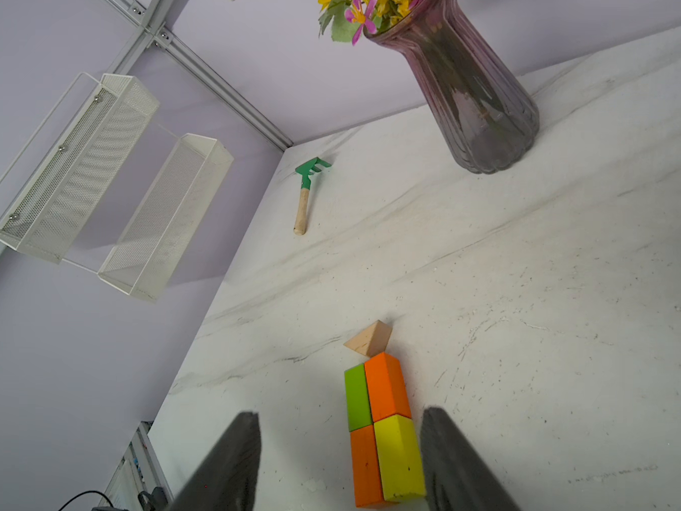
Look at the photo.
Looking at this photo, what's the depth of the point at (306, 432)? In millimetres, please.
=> 446 mm
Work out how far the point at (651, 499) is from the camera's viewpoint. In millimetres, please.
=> 230 mm
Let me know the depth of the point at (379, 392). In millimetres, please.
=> 361 mm
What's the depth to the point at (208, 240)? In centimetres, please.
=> 84.3 cm
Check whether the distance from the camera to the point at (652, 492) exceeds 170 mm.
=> Yes
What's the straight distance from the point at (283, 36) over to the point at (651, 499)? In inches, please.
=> 28.0 in
